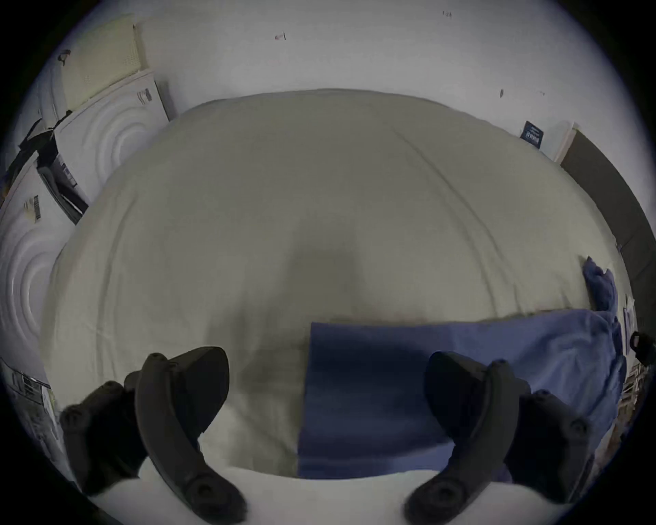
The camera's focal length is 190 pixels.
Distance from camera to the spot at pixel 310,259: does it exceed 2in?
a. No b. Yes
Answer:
b. Yes
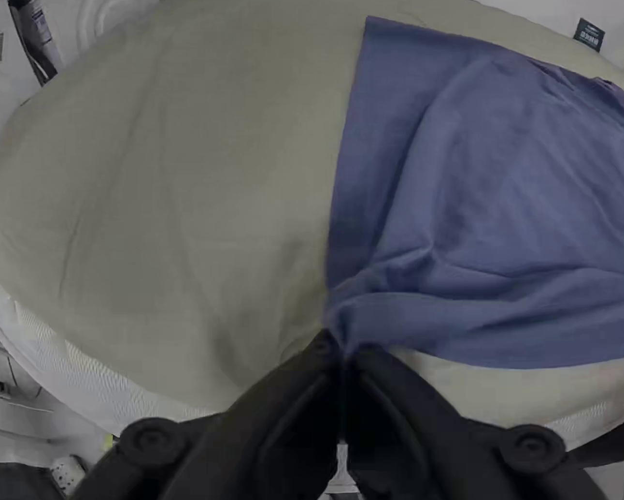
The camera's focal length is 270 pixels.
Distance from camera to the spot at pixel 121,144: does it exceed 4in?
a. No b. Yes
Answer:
b. Yes
